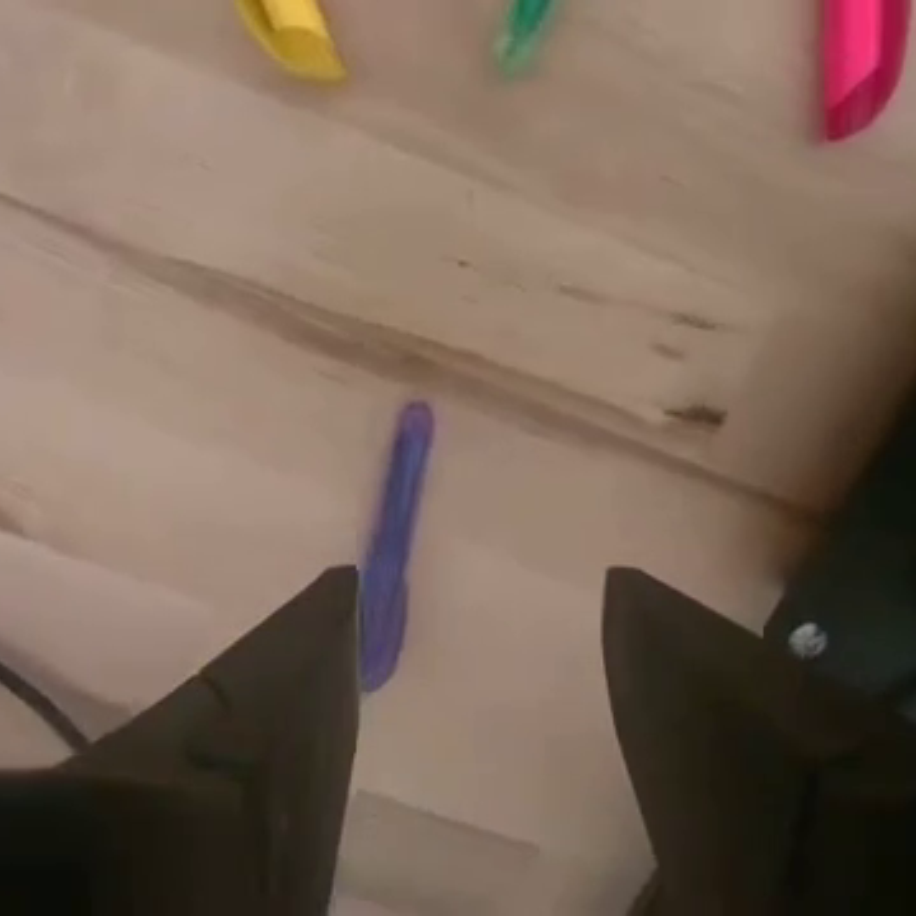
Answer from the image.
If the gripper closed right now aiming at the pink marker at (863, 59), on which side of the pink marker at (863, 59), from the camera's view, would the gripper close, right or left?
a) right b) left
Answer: b
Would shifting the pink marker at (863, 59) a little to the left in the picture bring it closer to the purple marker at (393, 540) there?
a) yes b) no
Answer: a
